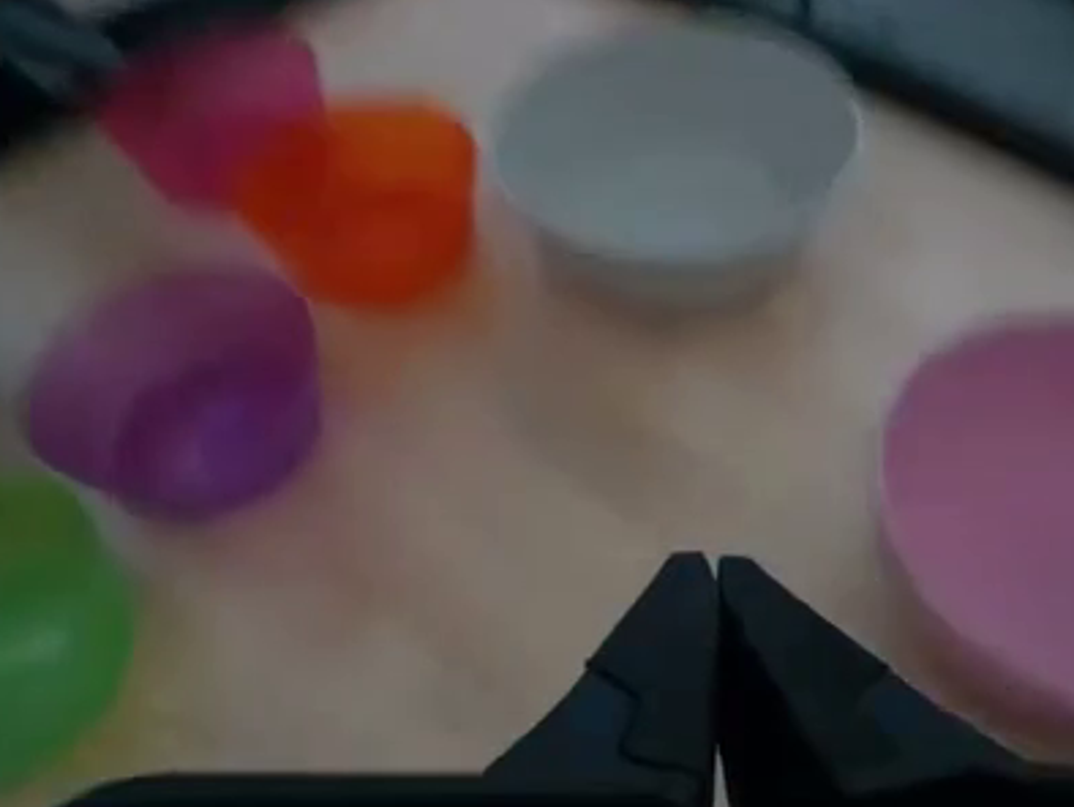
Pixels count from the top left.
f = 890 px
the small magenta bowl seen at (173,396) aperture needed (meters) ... 0.12
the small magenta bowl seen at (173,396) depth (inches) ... 16
